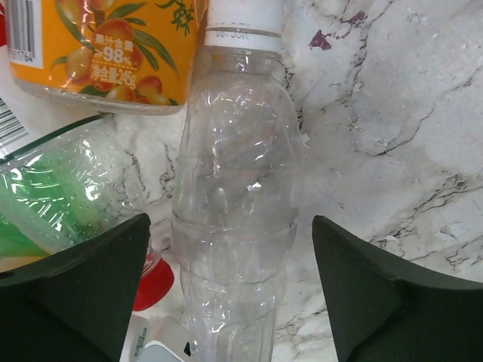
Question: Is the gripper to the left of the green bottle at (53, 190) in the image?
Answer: no

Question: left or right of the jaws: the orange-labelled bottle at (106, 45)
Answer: left

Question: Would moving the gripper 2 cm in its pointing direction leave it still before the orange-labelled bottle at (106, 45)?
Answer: no

